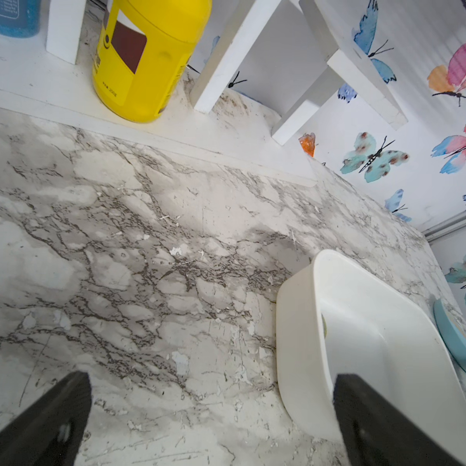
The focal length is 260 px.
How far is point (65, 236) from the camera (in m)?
0.194
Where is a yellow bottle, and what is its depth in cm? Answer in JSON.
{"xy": [152, 31], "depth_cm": 19.3}
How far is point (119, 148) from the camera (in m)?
0.257
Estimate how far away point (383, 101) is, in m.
0.303
